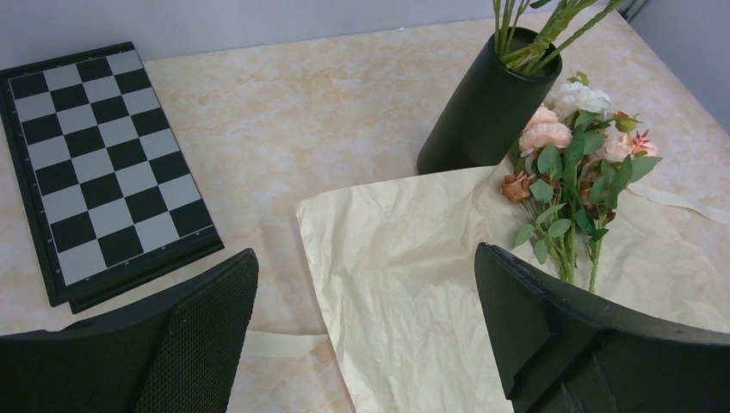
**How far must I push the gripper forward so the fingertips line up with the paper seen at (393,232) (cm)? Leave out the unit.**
15.7

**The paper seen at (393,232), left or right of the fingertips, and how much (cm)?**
right: 2.4

